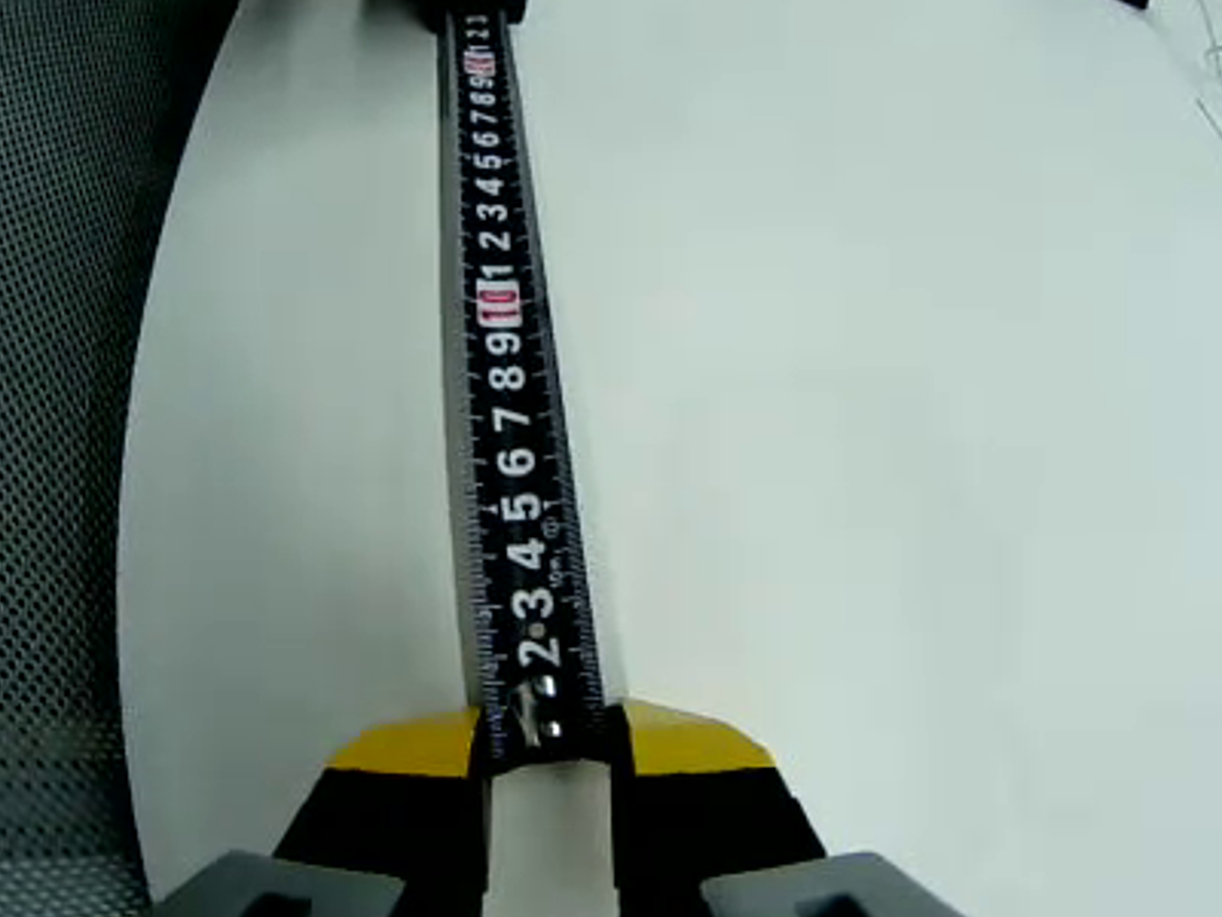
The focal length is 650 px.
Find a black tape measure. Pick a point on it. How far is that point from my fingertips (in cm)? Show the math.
Where the fingertips would meet: at (551, 703), depth ≈ 12.5 cm
Black tape measure: at (530, 615), depth ≈ 12.3 cm
Ahead = object depth - fingertip depth = 12.3 - 12.5 = -0.2 cm
Right of the fingertips ≈ -0.4 cm
Down from the fingertips ≈ -2.0 cm
Straight-line distance = √(ahead² + right² + down²) = √((-0.2)² + (-0.4)² + (-2.0)²) = 2.0 cm
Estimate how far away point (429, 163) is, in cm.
19.0
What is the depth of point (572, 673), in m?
0.119
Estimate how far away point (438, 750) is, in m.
0.087
